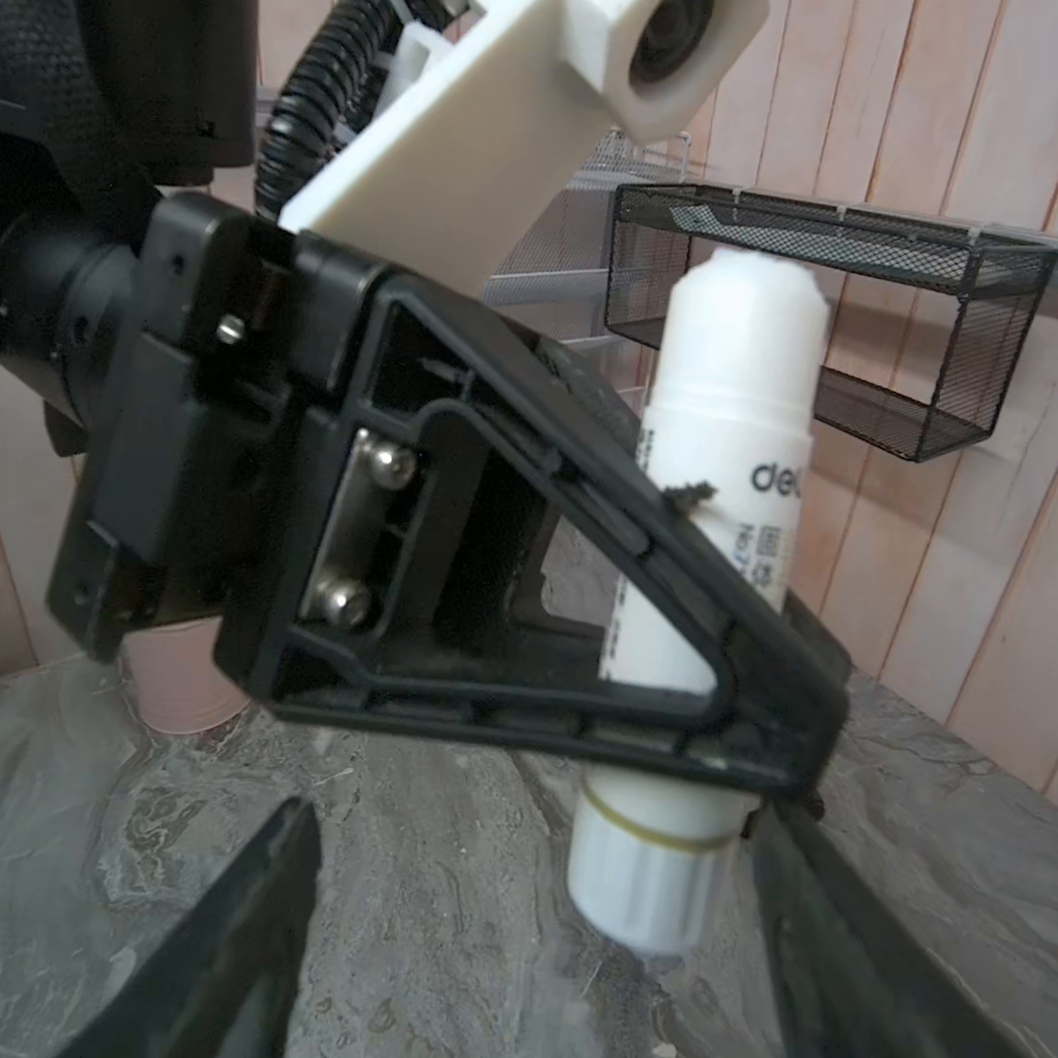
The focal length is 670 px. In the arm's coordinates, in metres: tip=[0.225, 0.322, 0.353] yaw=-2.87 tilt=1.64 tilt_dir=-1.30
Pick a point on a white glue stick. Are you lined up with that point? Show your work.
White glue stick: at (730, 481)
Going straight down, the gripper lands: below the picture
Gap right in the picture ≈ 0.026 m
Gap up in the picture ≈ 0.017 m
Picture right, in the arm's axes = (cos(yaw), sin(yaw)) = (cos(-2.87), sin(-2.87)) = (-0.963, -0.268)
Picture up, in the arm's axes = (-sin(yaw), cos(yaw)) = (0.268, -0.963)
Move = gap right × picture right + gap up × picture up = 0.026 × (-0.963, -0.268) + 0.017 × (0.268, -0.963) = (-0.020, -0.023) m
New position = tip + move = (0.225, 0.322) + (-0.020, -0.023) = (0.205, 0.299) m
Distance to move = √((-0.020)² + (-0.023)²) = 0.030 m
Lined up (within 0.02 m)? 0.030 ≥ 0.02, so no
